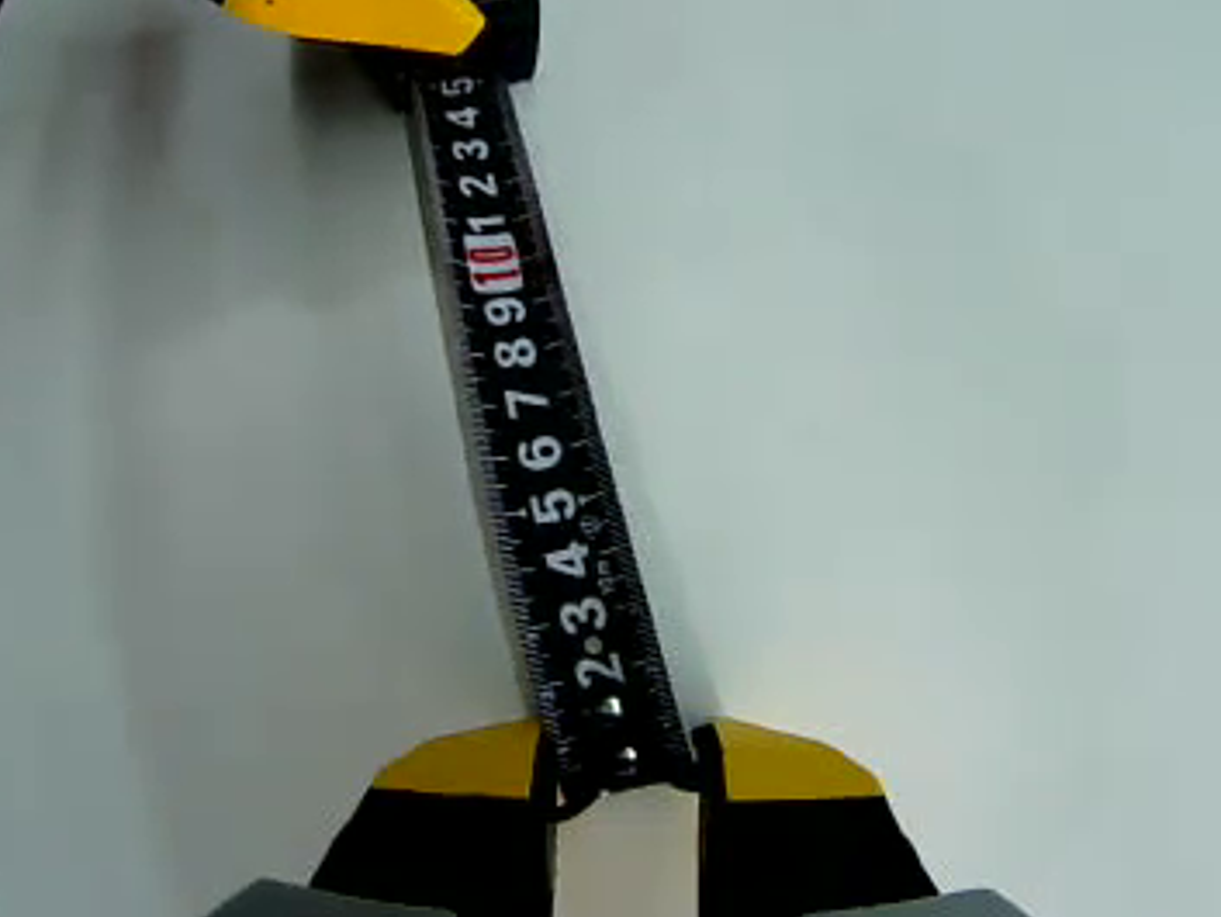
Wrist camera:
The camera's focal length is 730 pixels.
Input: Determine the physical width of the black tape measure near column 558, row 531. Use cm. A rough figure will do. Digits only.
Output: 2
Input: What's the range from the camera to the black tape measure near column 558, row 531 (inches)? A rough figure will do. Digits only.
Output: 4
